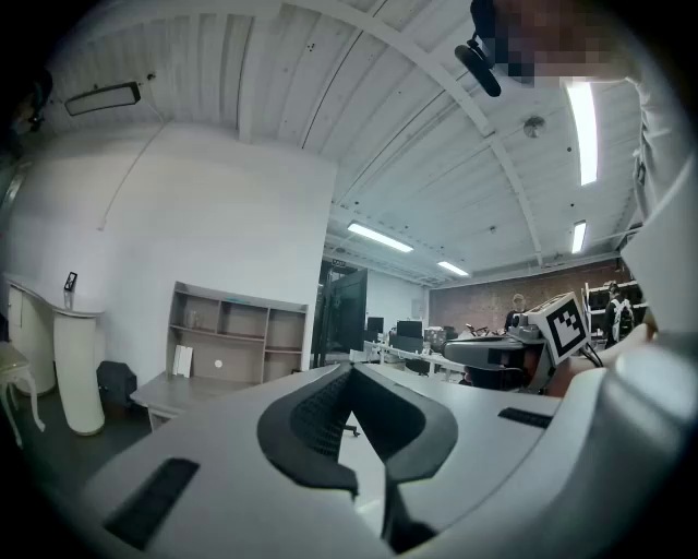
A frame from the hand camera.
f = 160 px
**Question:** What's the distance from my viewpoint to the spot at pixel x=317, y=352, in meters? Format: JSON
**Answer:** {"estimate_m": 1.932}

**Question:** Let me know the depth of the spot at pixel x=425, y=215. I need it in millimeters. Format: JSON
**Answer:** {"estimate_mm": 2420}

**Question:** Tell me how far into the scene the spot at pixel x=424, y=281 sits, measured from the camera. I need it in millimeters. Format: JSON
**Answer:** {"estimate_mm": 5090}

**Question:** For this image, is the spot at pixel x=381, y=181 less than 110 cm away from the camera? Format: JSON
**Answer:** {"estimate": false}

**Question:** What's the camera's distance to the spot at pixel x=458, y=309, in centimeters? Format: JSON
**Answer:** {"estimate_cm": 453.1}

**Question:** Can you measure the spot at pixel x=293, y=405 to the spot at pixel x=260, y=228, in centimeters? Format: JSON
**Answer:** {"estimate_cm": 137.4}

